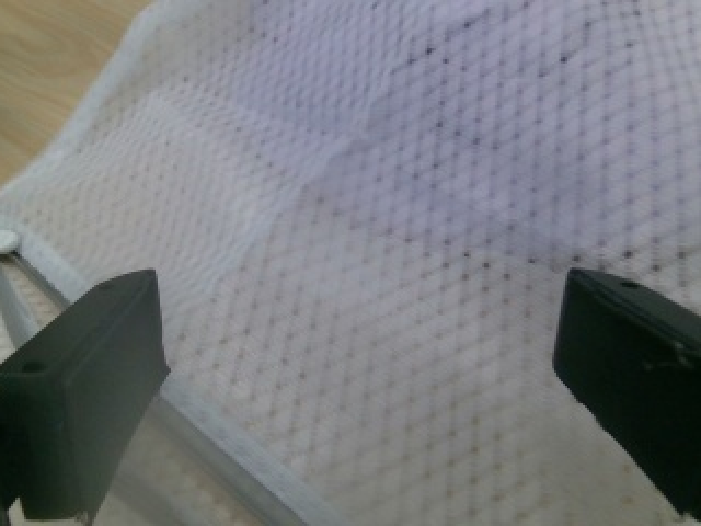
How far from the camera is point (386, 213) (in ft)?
0.54

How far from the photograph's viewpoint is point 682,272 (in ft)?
0.45

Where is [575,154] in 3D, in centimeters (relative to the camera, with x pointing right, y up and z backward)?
(6.8, 3.3, -15.0)

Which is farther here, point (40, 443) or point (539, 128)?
point (539, 128)

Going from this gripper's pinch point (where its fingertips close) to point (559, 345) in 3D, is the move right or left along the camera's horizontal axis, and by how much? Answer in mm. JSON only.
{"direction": "right", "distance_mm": 42}

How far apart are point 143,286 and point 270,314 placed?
0.07 m

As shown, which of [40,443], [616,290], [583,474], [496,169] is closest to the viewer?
[40,443]

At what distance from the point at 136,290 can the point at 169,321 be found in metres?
0.08

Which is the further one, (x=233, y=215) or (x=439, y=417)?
(x=233, y=215)

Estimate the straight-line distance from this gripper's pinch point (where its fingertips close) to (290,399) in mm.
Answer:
50

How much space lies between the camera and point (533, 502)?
0.413 feet

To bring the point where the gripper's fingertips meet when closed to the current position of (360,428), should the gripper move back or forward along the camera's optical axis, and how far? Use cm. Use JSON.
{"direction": "forward", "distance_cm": 2.5}

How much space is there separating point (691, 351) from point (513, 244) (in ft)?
0.28

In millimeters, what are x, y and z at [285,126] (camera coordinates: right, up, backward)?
(-27, 56, -194)

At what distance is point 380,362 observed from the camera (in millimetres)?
145

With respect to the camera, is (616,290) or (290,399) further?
(290,399)

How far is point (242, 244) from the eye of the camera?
0.17 meters

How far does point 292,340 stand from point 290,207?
5.0cm

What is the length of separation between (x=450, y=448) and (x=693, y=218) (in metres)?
0.09

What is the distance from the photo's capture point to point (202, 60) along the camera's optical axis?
0.22 meters

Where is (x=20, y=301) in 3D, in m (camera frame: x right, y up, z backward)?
(-0.133, -0.015, -0.181)

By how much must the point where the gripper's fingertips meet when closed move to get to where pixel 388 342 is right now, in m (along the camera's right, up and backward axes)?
(0.011, -0.018, -0.035)

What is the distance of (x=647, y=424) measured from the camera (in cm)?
7.8

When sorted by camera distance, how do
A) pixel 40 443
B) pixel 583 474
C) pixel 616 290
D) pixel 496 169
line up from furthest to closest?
pixel 496 169
pixel 583 474
pixel 616 290
pixel 40 443

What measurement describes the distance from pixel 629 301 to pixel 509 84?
9.9 centimetres

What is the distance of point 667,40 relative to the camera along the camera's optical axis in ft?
0.49

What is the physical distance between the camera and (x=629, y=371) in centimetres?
8.2
